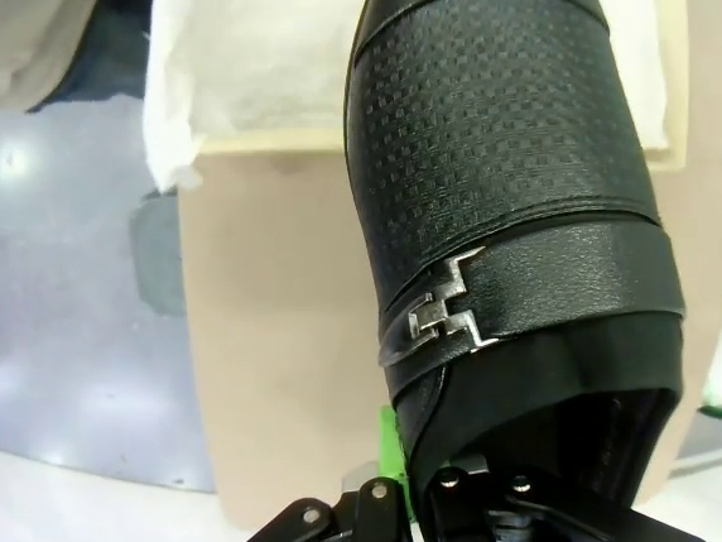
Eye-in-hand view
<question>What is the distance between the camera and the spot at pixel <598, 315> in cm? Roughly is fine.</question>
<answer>9</answer>
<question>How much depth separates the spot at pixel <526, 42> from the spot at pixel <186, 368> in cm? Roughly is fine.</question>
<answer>132</answer>
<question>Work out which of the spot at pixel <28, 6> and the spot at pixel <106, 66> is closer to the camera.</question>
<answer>spot at pixel <28, 6></answer>
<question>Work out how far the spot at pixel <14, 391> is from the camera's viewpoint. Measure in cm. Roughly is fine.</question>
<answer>148</answer>
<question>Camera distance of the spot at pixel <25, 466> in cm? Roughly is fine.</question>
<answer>160</answer>
